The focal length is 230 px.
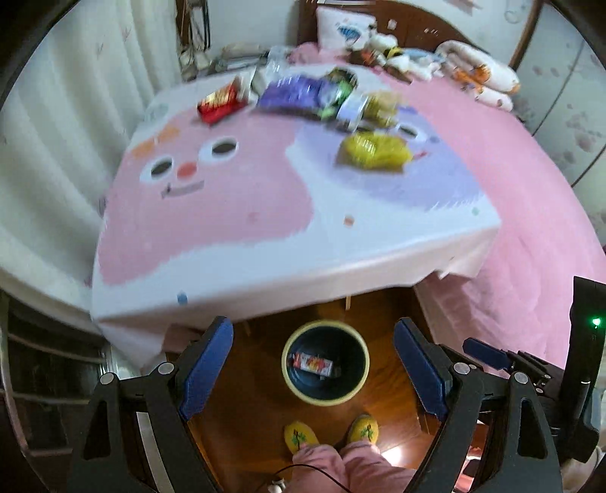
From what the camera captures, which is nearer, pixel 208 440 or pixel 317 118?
pixel 317 118

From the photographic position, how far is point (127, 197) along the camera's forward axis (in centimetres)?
32.2

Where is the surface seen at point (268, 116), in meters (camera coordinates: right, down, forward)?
(-0.094, -0.306, 0.428)

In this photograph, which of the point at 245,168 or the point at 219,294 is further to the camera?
the point at 245,168

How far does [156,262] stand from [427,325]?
2.528 ft

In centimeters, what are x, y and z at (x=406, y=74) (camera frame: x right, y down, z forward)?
(57.1, -112.8, 100.3)

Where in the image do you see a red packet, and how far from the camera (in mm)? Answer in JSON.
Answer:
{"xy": [219, 102], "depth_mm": 404}

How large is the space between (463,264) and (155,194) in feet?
1.988

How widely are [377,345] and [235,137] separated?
0.895 m

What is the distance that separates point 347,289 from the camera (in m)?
0.342

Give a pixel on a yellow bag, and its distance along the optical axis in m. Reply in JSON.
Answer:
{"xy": [373, 151], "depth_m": 0.363}

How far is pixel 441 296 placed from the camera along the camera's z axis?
582 mm

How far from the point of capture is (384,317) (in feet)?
3.146

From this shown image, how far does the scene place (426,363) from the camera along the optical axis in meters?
0.083

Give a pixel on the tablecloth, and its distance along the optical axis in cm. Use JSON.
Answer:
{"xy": [212, 212], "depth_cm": 32.0}

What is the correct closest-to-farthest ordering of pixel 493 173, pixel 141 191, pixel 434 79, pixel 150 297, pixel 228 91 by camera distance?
pixel 150 297, pixel 141 191, pixel 228 91, pixel 493 173, pixel 434 79

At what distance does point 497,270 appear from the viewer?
496mm

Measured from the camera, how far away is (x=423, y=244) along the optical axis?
0.332 meters

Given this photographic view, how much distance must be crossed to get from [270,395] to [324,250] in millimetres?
761

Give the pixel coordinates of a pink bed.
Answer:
(530, 197)

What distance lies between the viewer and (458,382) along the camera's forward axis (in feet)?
0.223
